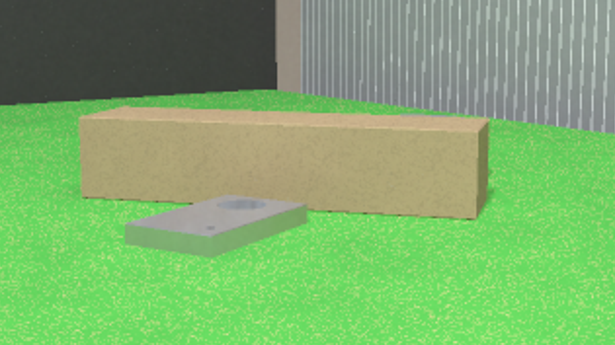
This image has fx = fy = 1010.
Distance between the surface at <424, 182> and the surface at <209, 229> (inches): 4.8
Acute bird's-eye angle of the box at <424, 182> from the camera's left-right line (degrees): 16
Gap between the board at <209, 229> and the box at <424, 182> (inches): 0.6
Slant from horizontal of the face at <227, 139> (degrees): 90
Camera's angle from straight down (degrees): 80
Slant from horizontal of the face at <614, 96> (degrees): 90
